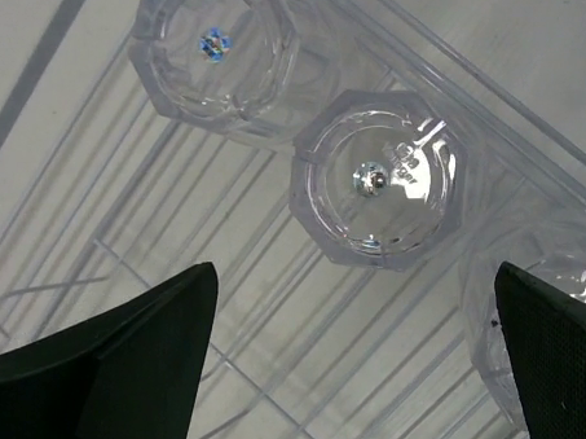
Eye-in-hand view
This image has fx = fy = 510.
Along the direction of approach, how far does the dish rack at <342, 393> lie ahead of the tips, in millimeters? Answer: 27
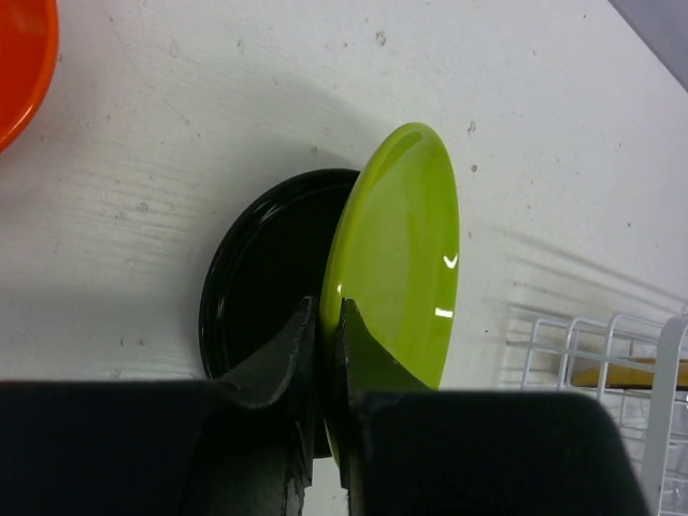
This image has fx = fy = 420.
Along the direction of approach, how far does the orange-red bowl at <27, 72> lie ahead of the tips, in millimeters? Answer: 38
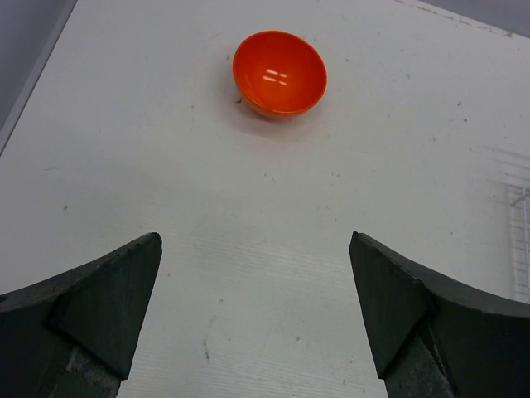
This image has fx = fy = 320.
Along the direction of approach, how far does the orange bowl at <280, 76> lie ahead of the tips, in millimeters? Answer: 310
